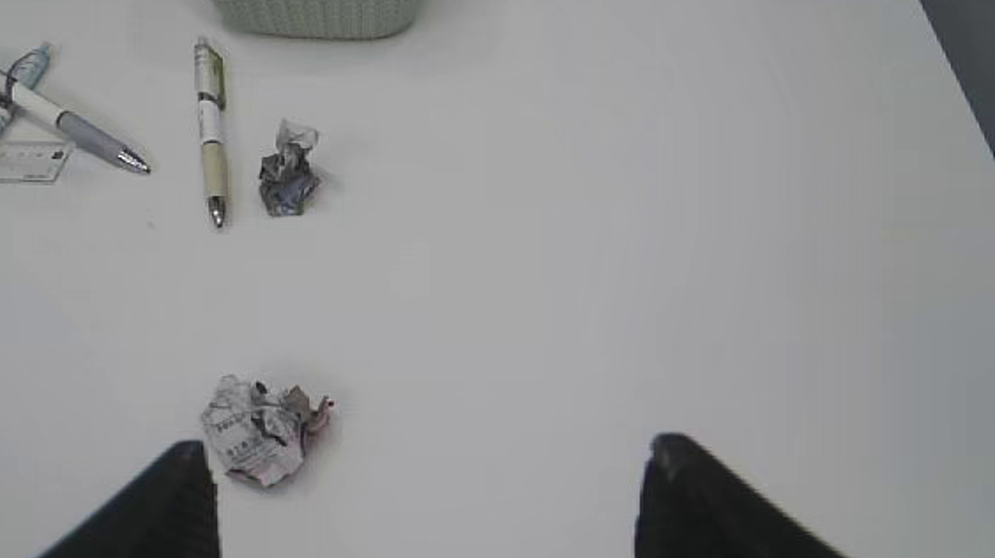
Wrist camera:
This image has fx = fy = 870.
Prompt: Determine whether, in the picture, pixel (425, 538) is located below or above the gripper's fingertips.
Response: Pixel (425, 538) appears below the gripper's fingertips in the picture.

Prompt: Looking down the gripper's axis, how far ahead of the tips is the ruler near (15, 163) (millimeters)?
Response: 335 millimeters from the fingertips.

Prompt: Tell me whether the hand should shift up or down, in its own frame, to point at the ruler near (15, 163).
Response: It's down in the gripper's frame.

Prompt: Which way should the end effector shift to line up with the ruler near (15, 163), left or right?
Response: Pretty sure it's left.

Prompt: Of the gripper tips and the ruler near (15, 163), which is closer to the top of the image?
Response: The ruler near (15, 163) is nearer the top of the image than the gripper tips.

